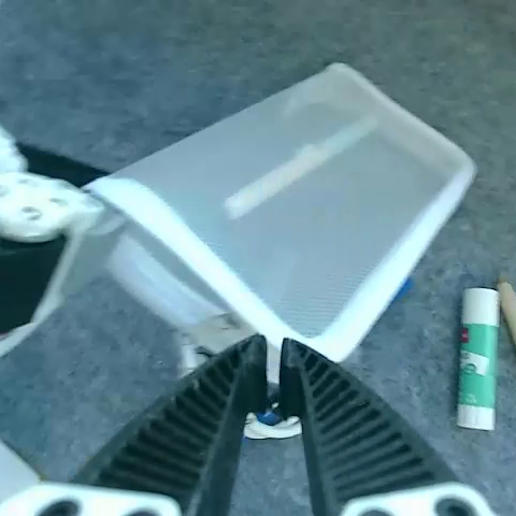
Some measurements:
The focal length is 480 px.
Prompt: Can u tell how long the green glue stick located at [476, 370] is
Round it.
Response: 8cm end to end.

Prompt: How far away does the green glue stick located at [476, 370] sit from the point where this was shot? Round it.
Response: Depth: 28cm.

